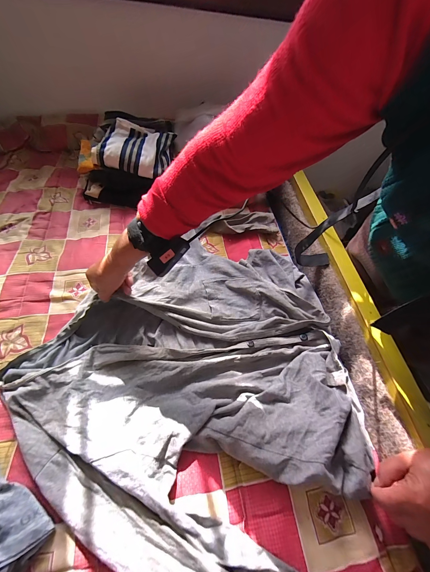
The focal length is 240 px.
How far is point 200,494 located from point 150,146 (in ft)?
2.426

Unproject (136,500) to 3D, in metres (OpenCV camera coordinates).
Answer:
(-0.107, 0.286, 0.351)

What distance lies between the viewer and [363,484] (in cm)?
37.9

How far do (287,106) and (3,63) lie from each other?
1066mm

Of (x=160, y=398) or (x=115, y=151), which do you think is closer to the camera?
(x=160, y=398)

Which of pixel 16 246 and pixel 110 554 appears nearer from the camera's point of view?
pixel 110 554

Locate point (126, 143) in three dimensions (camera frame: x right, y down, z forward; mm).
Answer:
(-235, -382, 604)

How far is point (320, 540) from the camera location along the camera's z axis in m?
0.375

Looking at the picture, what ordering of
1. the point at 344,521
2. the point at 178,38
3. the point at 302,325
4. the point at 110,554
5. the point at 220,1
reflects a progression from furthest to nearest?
the point at 178,38, the point at 220,1, the point at 302,325, the point at 344,521, the point at 110,554

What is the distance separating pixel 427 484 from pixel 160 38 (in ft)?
3.579

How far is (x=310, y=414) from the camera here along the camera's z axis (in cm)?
43.1

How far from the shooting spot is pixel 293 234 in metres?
0.647

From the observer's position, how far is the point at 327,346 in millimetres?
492

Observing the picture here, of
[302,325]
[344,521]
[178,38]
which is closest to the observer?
[344,521]

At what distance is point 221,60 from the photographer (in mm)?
728

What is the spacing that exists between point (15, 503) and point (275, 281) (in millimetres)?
551

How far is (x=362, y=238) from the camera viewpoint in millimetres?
510

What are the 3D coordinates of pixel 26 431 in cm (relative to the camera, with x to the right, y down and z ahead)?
(-28.7, 21.7, 37.6)

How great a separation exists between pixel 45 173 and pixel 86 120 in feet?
0.750

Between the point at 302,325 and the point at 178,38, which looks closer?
the point at 302,325

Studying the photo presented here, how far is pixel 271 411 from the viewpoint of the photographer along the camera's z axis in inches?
16.98

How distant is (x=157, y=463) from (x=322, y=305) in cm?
41.9

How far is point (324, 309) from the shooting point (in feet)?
1.760
